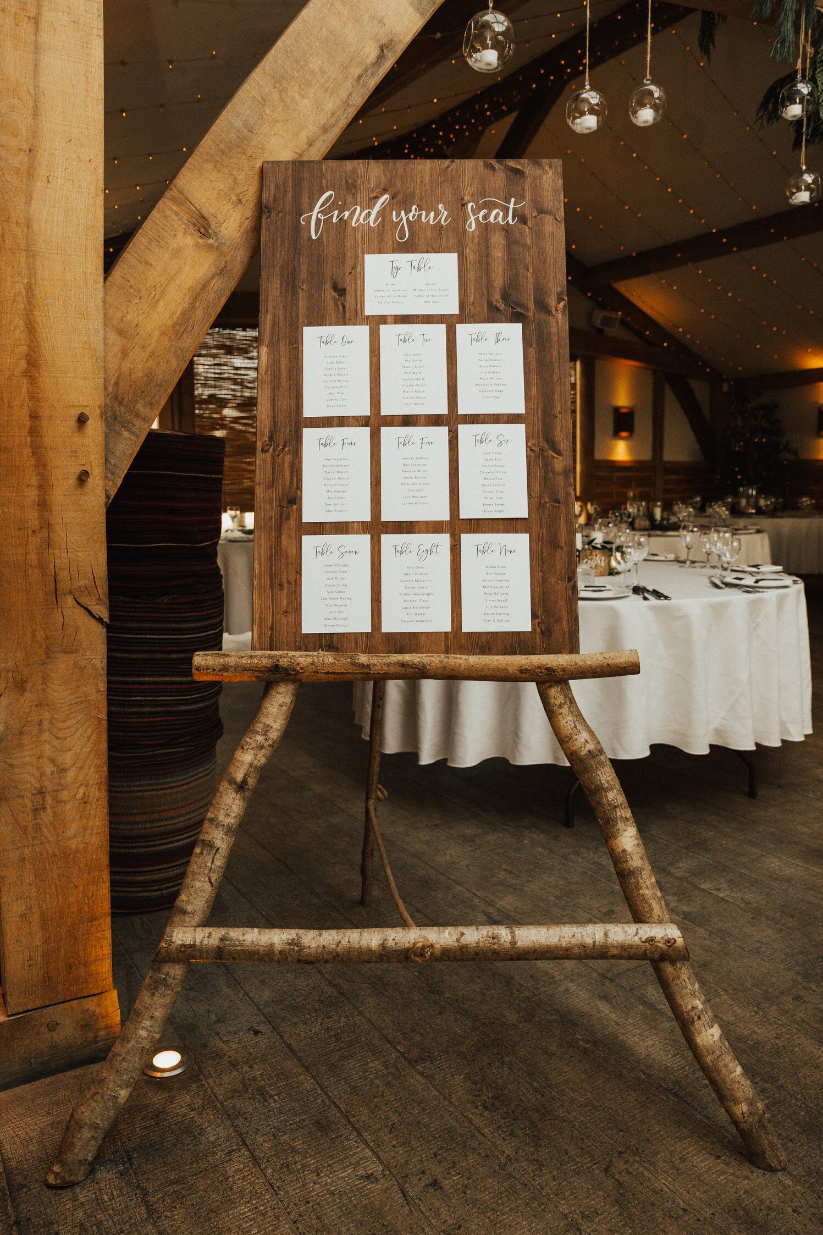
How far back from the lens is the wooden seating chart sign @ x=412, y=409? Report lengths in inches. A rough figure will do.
The depth is 68 in.
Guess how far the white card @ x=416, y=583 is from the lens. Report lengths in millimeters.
Close to 1699 mm.
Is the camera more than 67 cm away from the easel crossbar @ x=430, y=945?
Yes.
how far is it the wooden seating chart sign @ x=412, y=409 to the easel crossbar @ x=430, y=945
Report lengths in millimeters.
About 816 mm apart.
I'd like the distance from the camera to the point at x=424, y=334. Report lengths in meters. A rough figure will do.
Its depth is about 1.73 m.
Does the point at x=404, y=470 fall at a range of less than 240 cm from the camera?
Yes.
